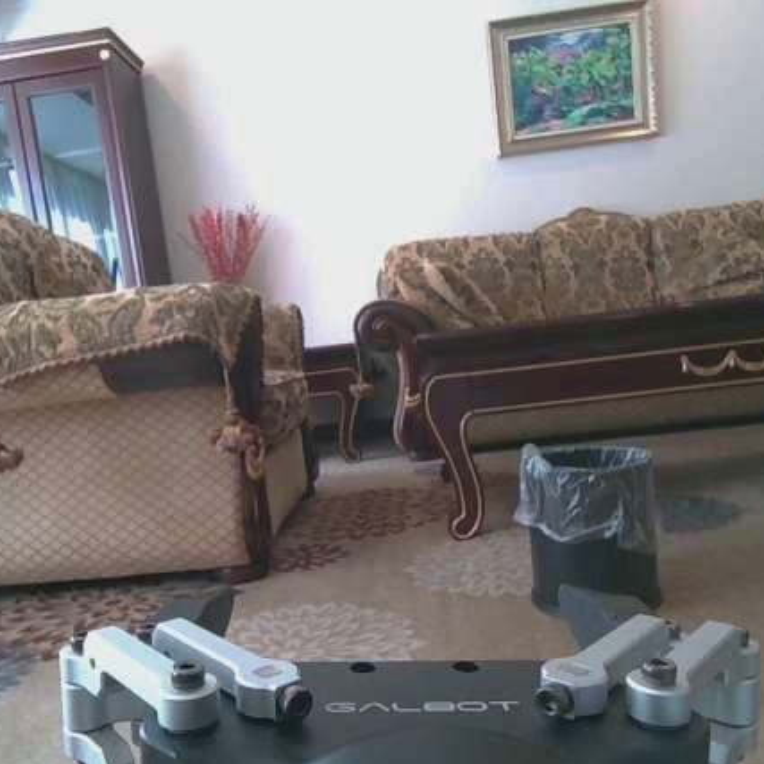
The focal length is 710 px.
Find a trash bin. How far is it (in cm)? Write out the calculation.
Position in the image: (587, 501)
Edge pixels: (528, 527), (654, 524)
Size in pixels = √((654 - 528)² + (527 - 524)²) = 126 px
True size ≈ 20.4 cm
Distance = focal length × true size / size in pixels = 710 × 20.4 / 126 = 115.0 cm
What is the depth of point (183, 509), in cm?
156.3
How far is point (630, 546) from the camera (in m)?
1.16
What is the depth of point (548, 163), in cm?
359.1
